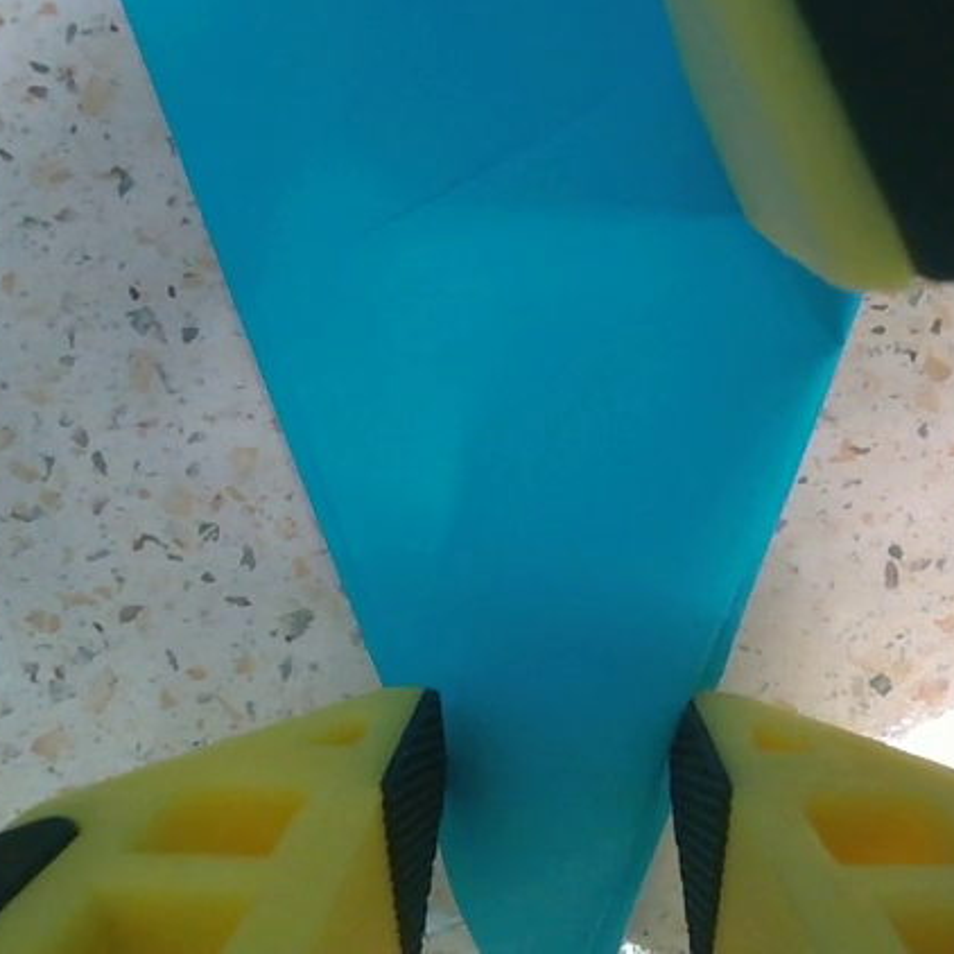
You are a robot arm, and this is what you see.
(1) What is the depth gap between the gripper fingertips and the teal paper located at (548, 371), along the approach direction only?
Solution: 29 millimeters
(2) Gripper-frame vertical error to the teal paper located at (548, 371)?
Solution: 29 millimeters up
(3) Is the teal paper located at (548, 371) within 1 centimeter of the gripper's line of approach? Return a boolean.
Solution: False
